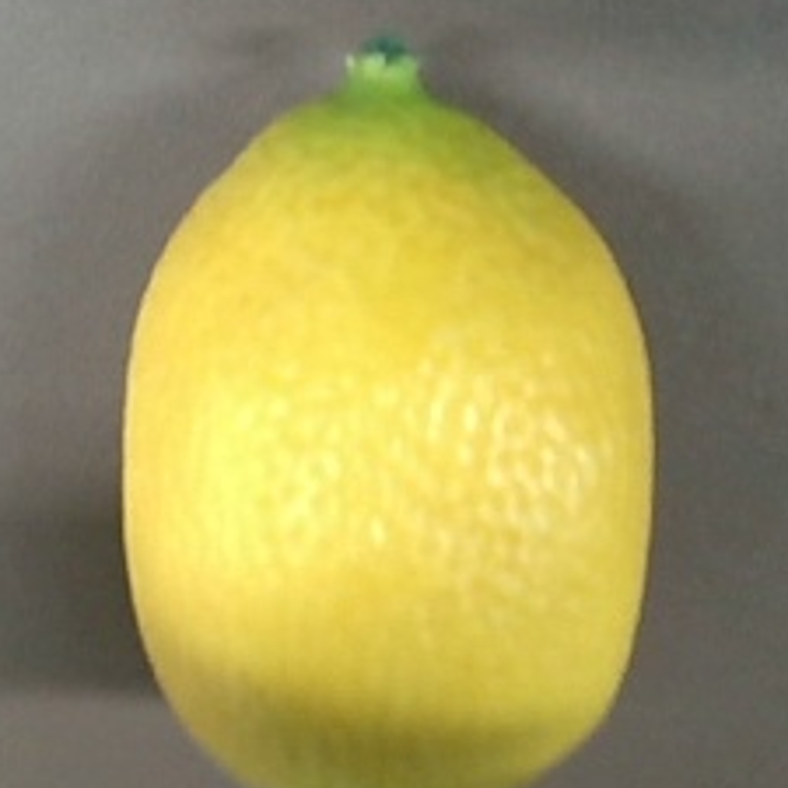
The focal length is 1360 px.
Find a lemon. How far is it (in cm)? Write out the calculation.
Location: (386, 372)
Opposite edges: (124, 430), (649, 430)
Apparent size = 649 - 124 = 525 px
Actual size ~ 5.8 cm
Depth = focal length * actual size / apparent size = 1360 * 5.8 / 525 = 15.0 cm
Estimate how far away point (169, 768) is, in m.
0.218
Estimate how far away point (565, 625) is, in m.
0.145
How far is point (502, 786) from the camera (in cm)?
15.5
